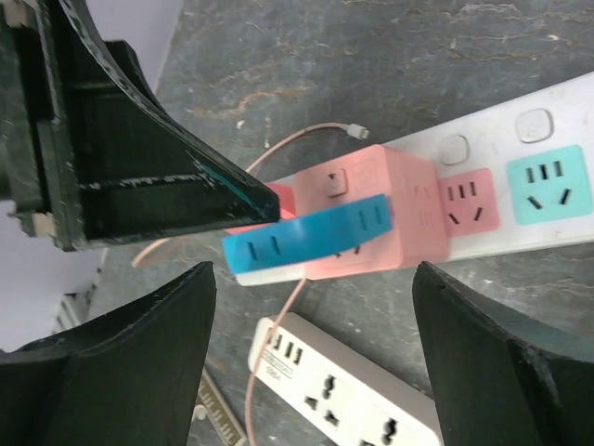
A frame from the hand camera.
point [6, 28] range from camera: 0.152 m.
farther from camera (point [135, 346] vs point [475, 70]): Point [475, 70].
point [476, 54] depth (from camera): 0.248 m.
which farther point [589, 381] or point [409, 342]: Point [409, 342].
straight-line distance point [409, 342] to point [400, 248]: 0.113 m.
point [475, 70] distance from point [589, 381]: 0.241 m.
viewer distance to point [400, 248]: 0.178 m.
